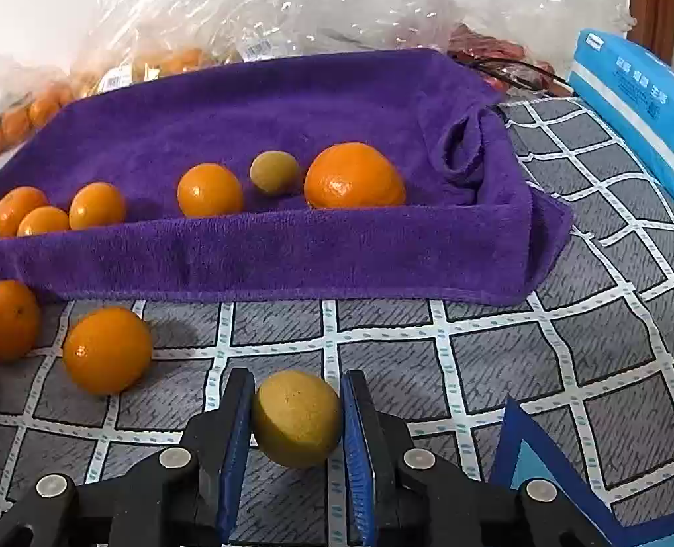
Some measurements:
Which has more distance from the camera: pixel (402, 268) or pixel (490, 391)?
pixel (402, 268)
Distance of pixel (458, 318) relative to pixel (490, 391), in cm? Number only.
3.2
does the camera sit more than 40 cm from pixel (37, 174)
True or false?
false
